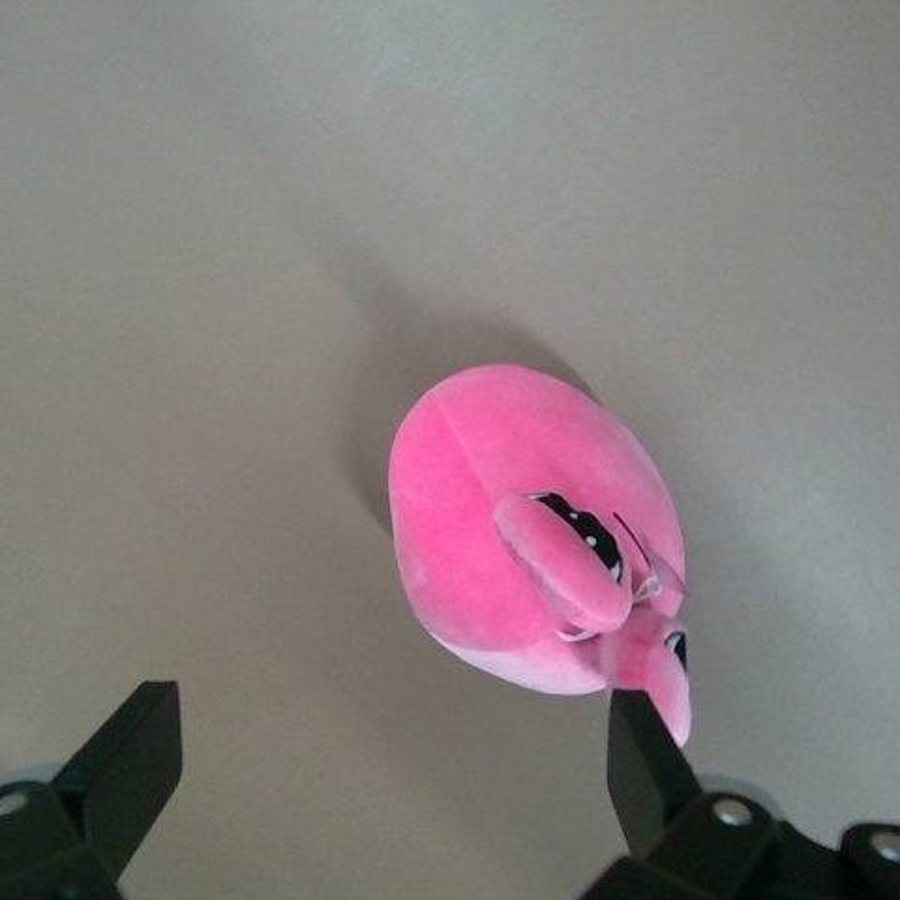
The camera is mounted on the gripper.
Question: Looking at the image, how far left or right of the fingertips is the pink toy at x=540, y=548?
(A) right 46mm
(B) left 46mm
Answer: (A)

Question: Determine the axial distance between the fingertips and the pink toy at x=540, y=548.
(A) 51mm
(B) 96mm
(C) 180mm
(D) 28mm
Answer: (B)

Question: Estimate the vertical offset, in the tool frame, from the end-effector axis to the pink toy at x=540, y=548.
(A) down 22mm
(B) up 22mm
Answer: (B)

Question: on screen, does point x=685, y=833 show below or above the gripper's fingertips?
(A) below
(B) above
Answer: (A)

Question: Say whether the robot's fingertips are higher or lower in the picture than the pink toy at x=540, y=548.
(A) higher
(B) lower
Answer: (B)

